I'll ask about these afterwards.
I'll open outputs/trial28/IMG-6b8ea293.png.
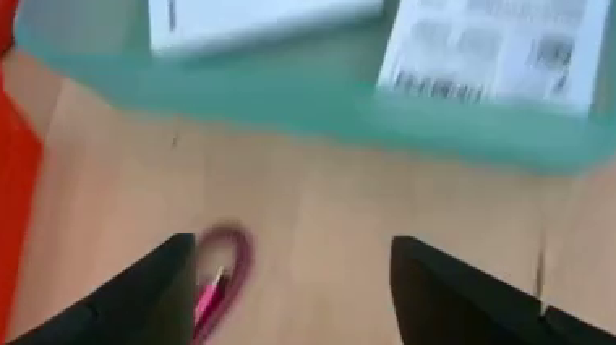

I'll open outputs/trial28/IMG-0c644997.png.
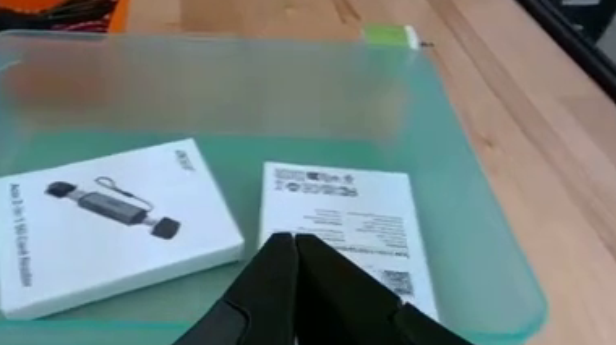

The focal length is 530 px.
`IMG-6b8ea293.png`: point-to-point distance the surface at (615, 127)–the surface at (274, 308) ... 13.6 cm
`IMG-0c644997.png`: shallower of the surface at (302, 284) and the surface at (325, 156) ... the surface at (302, 284)
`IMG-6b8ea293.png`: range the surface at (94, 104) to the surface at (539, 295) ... 22.2 cm
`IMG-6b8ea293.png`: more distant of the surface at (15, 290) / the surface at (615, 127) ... the surface at (15, 290)
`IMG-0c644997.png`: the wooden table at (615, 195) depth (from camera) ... 35.2 cm
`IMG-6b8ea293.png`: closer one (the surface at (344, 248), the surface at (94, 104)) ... the surface at (344, 248)
